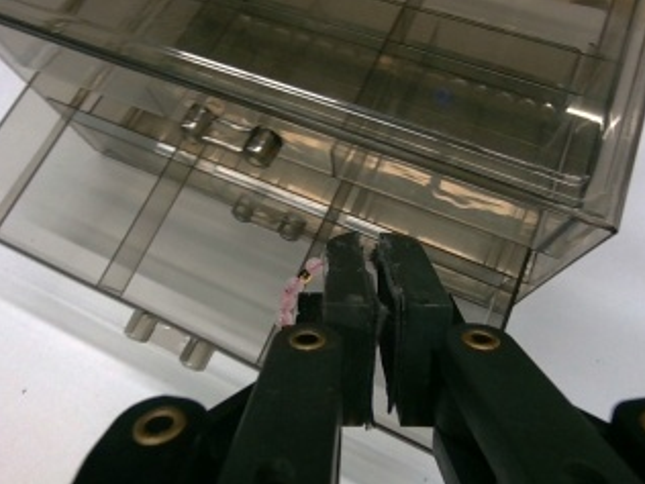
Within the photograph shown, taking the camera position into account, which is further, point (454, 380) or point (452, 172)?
point (452, 172)

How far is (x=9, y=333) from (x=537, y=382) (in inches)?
9.76

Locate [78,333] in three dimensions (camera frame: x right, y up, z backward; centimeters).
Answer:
(-12.0, -4.5, -21.9)

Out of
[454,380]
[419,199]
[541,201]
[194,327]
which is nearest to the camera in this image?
[454,380]

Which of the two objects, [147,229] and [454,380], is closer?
[454,380]

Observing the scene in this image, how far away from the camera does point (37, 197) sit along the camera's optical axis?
250mm

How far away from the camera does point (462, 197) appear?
0.128 metres

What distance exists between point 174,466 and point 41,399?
20.0cm

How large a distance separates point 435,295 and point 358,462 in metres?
0.139

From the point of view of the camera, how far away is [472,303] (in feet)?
0.666

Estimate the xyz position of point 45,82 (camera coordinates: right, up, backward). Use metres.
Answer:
(-0.118, 0.068, -0.190)

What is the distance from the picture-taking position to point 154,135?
19.4 cm

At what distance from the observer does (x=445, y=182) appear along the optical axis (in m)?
0.124

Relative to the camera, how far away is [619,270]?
0.206m

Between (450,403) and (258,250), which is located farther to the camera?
(258,250)

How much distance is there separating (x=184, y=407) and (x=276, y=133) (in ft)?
0.334

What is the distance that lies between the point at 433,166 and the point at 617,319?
14.2 cm

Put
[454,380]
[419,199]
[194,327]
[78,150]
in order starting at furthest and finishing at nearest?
[78,150], [194,327], [419,199], [454,380]

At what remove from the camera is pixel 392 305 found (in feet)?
0.259

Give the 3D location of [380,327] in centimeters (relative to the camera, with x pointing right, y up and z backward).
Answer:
(1.1, -1.6, -8.4)

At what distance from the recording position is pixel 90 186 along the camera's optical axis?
0.817 feet

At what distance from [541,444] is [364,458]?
6.07 inches

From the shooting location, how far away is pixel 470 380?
6.2 centimetres
